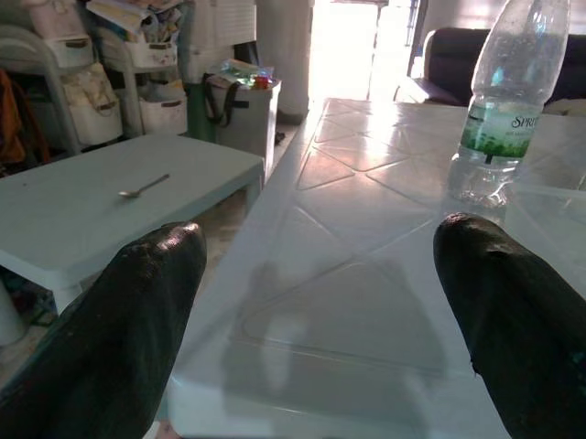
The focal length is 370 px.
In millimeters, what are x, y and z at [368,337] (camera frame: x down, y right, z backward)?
(68, 42, -214)

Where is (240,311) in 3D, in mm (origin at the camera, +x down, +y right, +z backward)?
(56, -33, -230)

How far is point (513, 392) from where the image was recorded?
0.07m

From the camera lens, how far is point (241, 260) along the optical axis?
0.28m

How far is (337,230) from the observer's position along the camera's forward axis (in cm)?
31.9

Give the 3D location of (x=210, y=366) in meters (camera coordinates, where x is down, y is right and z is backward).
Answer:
(0.076, -0.044, -0.194)

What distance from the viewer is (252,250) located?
11.33 inches

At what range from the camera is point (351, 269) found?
27.0 cm

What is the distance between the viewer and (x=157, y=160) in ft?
3.34

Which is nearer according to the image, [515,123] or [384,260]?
[384,260]

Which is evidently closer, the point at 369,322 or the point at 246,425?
the point at 246,425

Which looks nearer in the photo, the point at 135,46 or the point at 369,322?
the point at 369,322

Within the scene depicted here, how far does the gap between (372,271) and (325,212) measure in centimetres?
9.4

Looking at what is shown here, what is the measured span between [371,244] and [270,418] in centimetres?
15.9

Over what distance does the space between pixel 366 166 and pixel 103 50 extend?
126.7 cm

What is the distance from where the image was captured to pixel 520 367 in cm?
6.6

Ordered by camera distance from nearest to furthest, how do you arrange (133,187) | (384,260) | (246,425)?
(246,425) → (384,260) → (133,187)

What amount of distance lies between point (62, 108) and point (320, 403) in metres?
1.40

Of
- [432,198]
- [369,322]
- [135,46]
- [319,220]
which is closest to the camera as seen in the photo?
[369,322]

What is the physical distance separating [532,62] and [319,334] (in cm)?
28.7

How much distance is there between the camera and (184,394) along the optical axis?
18.8 cm

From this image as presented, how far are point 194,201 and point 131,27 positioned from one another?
775 millimetres

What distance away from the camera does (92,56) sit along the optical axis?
1269mm
